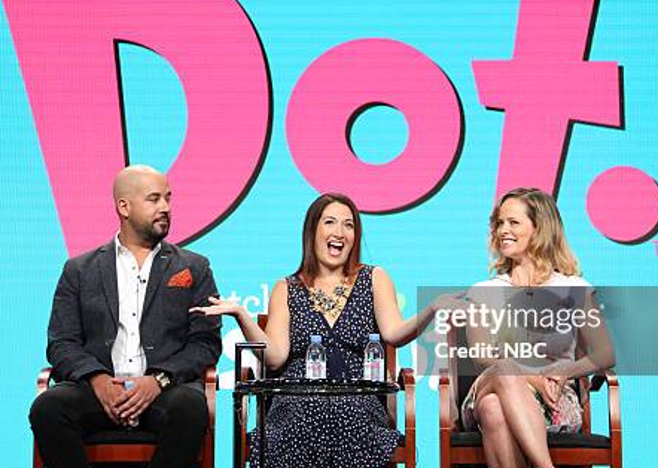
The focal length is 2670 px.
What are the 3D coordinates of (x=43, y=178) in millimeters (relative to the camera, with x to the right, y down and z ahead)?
(-1179, -231, 11041)

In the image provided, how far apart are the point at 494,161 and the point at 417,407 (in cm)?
106

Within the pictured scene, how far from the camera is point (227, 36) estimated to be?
1103 centimetres

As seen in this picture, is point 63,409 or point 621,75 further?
point 621,75

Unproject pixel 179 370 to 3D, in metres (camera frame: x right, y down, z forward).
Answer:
(-0.50, 0.46, 8.99)

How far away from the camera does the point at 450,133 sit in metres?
11.0

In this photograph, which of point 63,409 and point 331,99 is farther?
point 331,99

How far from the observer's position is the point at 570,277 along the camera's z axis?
936 centimetres

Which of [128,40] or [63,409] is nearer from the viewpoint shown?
[63,409]

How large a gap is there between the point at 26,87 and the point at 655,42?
2.61m

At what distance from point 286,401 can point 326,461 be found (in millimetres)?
479

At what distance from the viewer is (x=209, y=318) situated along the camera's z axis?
30.2ft

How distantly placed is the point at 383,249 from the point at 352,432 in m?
2.53

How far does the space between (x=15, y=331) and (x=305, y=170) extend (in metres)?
1.37

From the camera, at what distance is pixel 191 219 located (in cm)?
1099

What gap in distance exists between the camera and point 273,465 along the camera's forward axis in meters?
8.53

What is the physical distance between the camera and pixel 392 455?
340 inches

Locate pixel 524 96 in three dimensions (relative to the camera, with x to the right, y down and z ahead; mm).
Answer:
(806, -567, 10988)

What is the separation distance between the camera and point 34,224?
36.2 feet

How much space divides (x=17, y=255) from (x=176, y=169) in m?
0.75

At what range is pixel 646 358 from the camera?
10.9m
